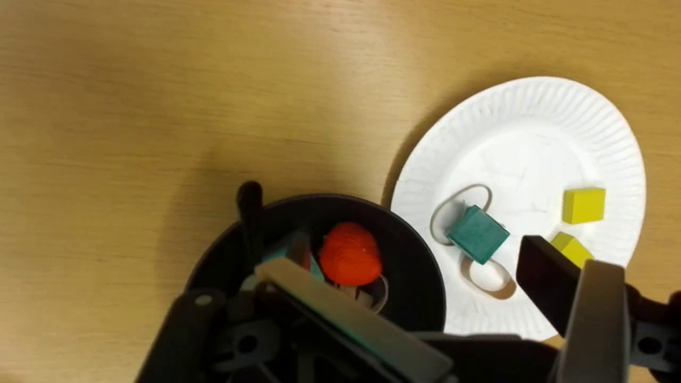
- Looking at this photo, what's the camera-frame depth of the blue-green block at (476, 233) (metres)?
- About 0.291 m.
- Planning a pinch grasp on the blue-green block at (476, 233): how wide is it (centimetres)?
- About 3.4 cm.
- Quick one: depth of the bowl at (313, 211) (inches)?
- About 10.5 in.
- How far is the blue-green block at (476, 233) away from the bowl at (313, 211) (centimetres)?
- About 12.4 cm.
